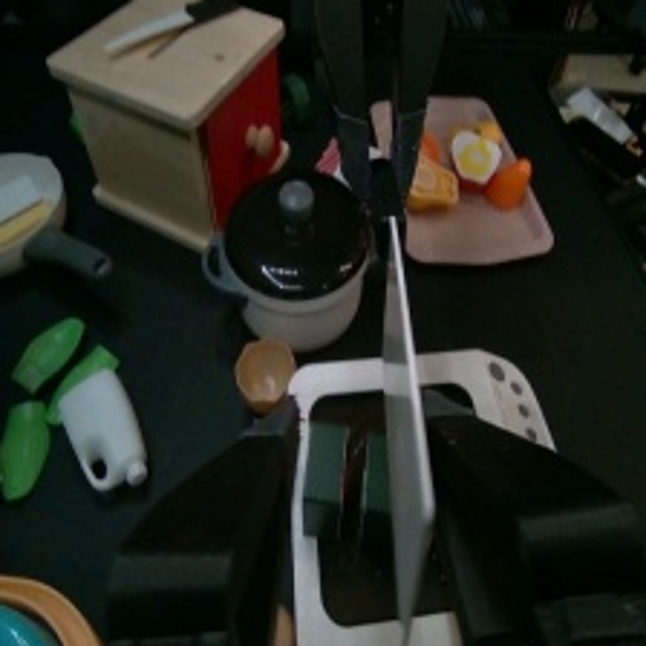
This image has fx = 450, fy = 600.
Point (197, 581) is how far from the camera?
Approximately 7.0 centimetres.

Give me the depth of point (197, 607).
That's 7.0 centimetres.

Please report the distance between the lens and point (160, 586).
Depth: 7.0 centimetres.

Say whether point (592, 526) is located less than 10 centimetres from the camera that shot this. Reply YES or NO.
YES

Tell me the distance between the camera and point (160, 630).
Point (160, 630) sits about 7.0 centimetres away.

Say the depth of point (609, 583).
Roughly 6.9 centimetres from the viewpoint.

